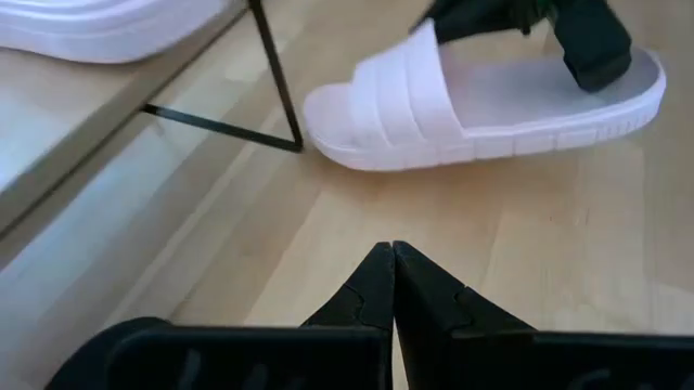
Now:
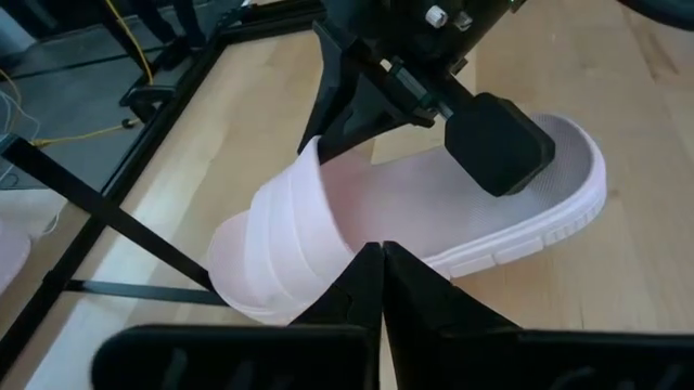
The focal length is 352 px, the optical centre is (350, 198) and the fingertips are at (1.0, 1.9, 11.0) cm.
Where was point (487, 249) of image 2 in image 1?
[554, 129]
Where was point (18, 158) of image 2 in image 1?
out of view
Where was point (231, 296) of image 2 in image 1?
[320, 132]
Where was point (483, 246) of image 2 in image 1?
[552, 125]
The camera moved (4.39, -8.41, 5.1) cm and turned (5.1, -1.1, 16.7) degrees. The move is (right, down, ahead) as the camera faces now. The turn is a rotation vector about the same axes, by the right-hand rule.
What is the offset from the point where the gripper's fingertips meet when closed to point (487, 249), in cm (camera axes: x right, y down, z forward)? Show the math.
Match in image 1: (554, 129)
Lens distortion: small
Without the rotation = (554, 129) rotated by (-5.1, 1.1, -16.7) degrees = (535, 104)
Disparity in y = 104 - 249 = -145 px
Pixels from centre = 104 - 198 = -94 px
Depth = (focal length * move down - pixels from centre * move ahead) / disparity = (352 * (-8.41) - (-94) * 5.1) / (-145) = (-2960.32 - (-479.4)) / (-145) = -2480.92 / (-145) = 17.1 cm
Right of the camera = (x - centre x) * depth / focal length = (487 - 350) * 17.1 / 352 = 6.7 cm
Down from the camera = (y - centre y) * depth / focal length = (249 - 198) * 17.1 / 352 = 2.5 cm
Offset = (right, down, depth) - fingertips = (6.7, 2.5, 17.1) - (1.0, 1.9, 11.0) = (5.7, 0.6, 6.1) cm
If I closed now, would that point be between the fingertips? no
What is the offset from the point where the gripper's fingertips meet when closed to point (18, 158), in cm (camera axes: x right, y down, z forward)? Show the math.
Match in image 1: out of view, so can't triangulate
Depth ~ 14.1 cm
Right of the camera = (x - centre x) * depth / focal length = (18 - 350) * 14.1 / 352 = -13.3 cm
Down from the camera = (y - centre y) * depth / focal length = (158 - 198) * 14.1 / 352 = -1.6 cm
Offset = (right, down, depth) - fingertips = (-13.3, -1.6, 14.1) - (1.0, 1.9, 11.0) = (-14.3, -3.5, 3.1) cm
If I closed now, would that point be between the fingertips? no
